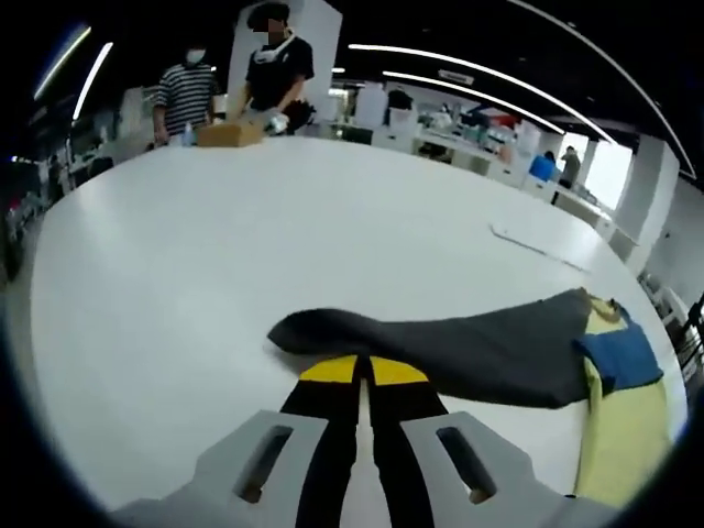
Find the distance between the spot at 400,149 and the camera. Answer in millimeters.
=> about 2087 mm
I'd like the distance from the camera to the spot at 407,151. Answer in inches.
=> about 82.3 in
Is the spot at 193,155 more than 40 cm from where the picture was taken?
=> yes
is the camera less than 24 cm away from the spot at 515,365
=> yes
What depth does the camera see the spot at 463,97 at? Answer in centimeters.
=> about 481.2 cm
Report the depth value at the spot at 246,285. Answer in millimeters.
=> about 207 mm
